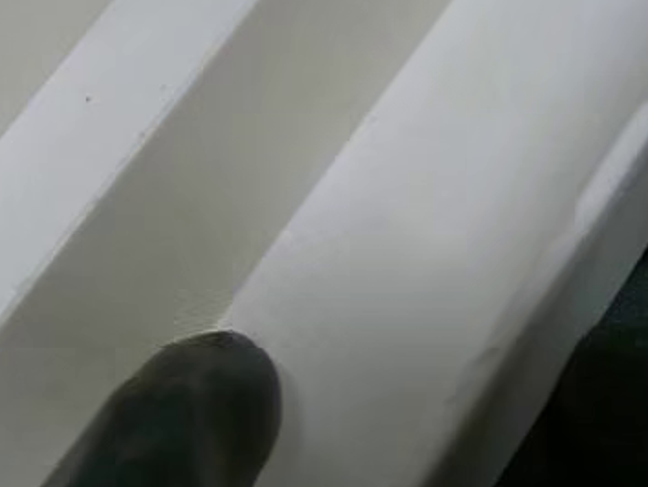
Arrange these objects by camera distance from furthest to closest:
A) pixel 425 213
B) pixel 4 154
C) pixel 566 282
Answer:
1. pixel 4 154
2. pixel 425 213
3. pixel 566 282

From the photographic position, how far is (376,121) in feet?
0.414

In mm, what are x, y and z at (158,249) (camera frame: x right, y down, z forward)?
(-26, 1, 120)

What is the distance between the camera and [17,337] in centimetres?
11.0

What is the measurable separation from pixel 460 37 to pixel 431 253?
0.136 ft

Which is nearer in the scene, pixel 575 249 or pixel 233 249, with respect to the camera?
pixel 575 249

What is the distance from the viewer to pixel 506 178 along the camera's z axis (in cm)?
11.0

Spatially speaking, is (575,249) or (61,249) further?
(61,249)

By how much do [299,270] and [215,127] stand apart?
0.029m

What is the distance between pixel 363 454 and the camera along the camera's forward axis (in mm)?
96

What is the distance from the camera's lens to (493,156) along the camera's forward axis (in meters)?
0.114

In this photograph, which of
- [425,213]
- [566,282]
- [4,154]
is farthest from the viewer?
[4,154]

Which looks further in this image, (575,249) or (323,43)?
(323,43)

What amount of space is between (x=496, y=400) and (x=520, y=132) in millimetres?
44

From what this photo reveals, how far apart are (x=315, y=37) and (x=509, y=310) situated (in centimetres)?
6.2

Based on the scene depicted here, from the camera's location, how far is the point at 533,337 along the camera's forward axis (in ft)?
0.298

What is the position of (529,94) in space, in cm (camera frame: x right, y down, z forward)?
(3.2, -2.3, 11.7)

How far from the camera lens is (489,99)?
0.121m

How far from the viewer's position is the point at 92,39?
0.146 metres

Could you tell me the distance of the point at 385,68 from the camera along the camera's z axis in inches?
5.10

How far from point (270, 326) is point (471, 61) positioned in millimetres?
55

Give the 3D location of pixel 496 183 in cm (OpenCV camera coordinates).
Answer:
(2.6, -0.9, 11.1)
